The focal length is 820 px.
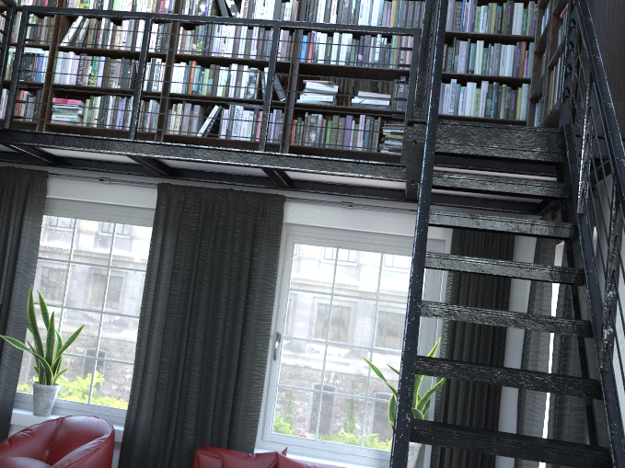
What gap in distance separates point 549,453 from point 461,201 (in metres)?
3.45

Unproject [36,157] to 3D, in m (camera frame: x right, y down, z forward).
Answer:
(-1.97, -0.55, 5.70)

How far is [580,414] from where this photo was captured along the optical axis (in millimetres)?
3854

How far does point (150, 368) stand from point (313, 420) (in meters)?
1.20

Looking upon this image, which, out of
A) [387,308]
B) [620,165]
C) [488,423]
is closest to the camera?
[620,165]

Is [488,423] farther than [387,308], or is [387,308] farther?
[387,308]

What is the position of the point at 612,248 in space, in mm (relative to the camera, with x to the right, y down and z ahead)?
(879, 42, 2465)

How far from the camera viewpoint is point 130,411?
570 cm

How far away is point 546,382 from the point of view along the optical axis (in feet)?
8.13

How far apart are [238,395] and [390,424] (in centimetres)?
105

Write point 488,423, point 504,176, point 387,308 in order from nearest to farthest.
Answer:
point 504,176 → point 488,423 → point 387,308

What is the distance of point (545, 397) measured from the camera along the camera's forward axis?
4867mm

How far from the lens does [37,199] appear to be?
5.92 metres

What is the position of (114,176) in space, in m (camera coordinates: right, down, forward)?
(-1.47, -0.42, 5.97)

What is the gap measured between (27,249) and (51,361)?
836 millimetres

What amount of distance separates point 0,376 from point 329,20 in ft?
11.4

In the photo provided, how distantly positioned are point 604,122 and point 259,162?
8.34 ft

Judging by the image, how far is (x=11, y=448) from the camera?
5312 mm

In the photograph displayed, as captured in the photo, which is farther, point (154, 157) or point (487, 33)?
point (487, 33)

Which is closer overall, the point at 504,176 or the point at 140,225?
the point at 504,176

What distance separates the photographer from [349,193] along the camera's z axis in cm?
571

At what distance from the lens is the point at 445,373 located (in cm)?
251

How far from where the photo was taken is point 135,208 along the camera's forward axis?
606cm
